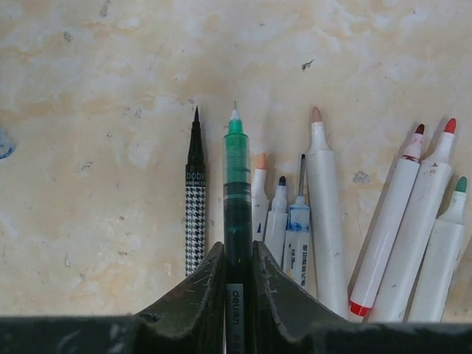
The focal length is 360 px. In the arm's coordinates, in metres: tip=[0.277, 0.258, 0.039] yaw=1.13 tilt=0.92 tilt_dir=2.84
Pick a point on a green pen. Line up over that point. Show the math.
Green pen: at (236, 182)
Going straight down, the gripper lands at: (251, 245)
Offset right in the picture ≈ 0.003 m
Offset up in the picture ≈ 0.026 m
Picture right, in the arm's axes = (cos(yaw), sin(yaw)) = (cos(1.13), sin(1.13)) = (0.427, 0.904)
Picture up, in the arm's axes = (-sin(yaw), cos(yaw)) = (-0.904, 0.427)
Move = offset right × picture right + offset up × picture up = 0.003 × (0.427, 0.904) + 0.026 × (-0.904, 0.427) = (-0.022, 0.014) m
Goal = tip + move = (0.277, 0.258) + (-0.022, 0.014) = (0.255, 0.272) m
Length of the move = √((-0.022)² + 0.014²) = 0.026 m
Lined up to begin with (within 0.02 m)? 0.026 ≥ 0.02, so no
